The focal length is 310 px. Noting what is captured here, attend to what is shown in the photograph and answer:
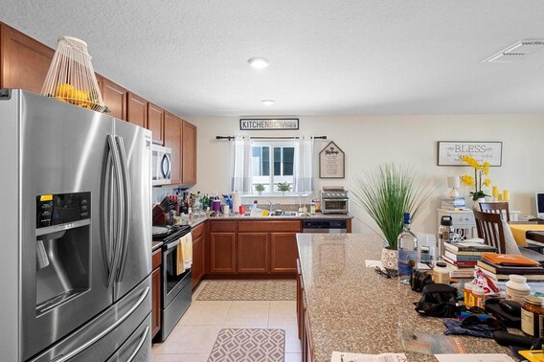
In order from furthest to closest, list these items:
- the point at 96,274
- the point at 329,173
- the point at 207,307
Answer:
the point at 329,173 > the point at 207,307 > the point at 96,274

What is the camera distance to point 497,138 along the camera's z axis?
450 centimetres

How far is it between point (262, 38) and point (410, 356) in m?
1.92

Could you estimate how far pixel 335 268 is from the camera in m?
1.73

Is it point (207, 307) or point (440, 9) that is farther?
point (207, 307)

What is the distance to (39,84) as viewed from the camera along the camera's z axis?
5.71ft

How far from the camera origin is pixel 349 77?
2843mm

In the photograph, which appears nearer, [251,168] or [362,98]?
[362,98]

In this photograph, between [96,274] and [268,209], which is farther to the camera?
[268,209]

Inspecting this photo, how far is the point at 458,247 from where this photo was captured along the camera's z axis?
156cm

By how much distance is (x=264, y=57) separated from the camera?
2.37m

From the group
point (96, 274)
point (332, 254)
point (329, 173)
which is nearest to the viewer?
point (96, 274)

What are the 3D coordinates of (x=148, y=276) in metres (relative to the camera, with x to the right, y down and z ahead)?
(-0.78, 0.61, 2.00)

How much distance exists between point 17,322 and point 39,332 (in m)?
0.10

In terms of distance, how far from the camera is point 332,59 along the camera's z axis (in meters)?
2.41

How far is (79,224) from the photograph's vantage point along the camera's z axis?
1.32 meters

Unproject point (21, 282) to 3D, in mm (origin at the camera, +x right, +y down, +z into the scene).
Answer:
(-854, 348, 1090)

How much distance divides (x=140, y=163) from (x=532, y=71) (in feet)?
10.8

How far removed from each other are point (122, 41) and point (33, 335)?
179cm

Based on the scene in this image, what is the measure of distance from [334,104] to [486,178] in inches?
104

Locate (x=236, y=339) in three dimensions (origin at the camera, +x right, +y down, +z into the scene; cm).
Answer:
(-30, 135, 265)

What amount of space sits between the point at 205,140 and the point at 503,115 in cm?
453

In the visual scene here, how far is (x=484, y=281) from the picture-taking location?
129cm
